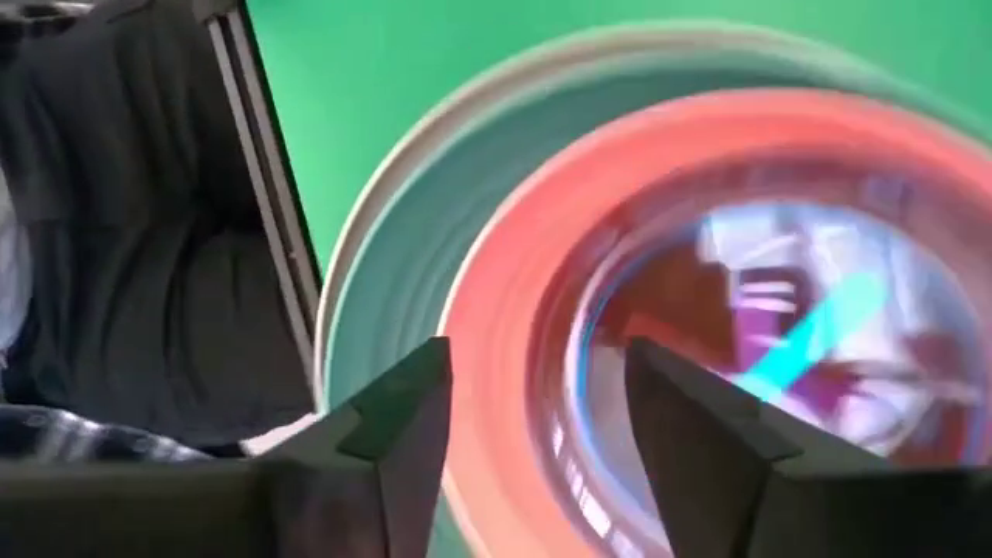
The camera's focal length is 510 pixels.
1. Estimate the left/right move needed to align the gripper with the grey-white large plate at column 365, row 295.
It comes to 6.2cm left.
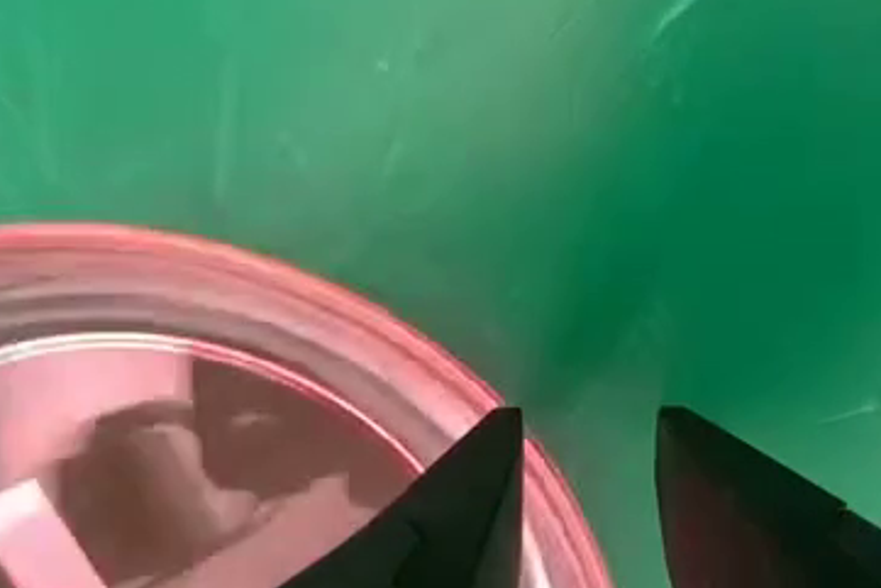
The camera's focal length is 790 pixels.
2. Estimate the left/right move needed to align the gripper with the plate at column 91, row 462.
It comes to 8.2cm left.
